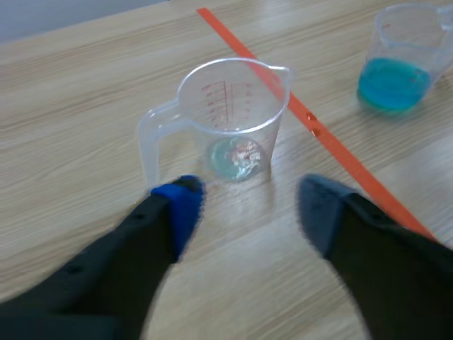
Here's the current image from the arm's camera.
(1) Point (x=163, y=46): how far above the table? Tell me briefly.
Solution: It's 0 millimetres up.
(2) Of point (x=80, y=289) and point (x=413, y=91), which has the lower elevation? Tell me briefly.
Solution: Point (x=413, y=91) is lower.
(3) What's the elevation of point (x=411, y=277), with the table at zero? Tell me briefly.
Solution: Its height is 155 millimetres.
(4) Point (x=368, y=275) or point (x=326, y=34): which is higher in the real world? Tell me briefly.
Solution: Point (x=368, y=275) is higher.
